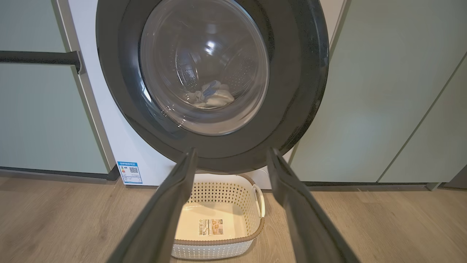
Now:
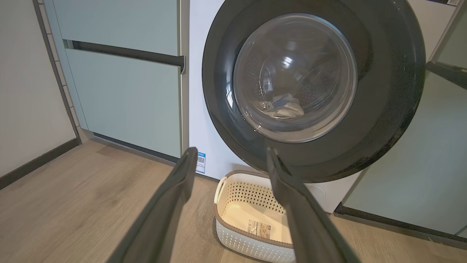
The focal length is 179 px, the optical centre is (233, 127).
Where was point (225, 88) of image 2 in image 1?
[139, 84]
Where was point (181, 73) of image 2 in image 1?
[78, 73]
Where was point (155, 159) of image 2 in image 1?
[79, 181]
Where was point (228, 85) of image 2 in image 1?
[141, 80]
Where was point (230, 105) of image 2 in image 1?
[150, 102]
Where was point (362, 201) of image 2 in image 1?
[300, 172]
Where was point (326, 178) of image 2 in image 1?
[260, 163]
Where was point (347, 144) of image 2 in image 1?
[272, 126]
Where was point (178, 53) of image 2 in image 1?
[66, 49]
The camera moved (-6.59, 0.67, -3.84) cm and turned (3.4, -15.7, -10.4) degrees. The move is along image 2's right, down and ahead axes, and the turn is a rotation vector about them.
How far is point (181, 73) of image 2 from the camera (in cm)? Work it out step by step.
Same point in image 1: (78, 73)
Lens distortion: too large to triangulate
Depth by eye ≈ 57.3 cm
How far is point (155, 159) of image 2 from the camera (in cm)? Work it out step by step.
Same point in image 1: (79, 181)
Lens distortion: too large to triangulate
Depth by eye ≈ 86.8 cm
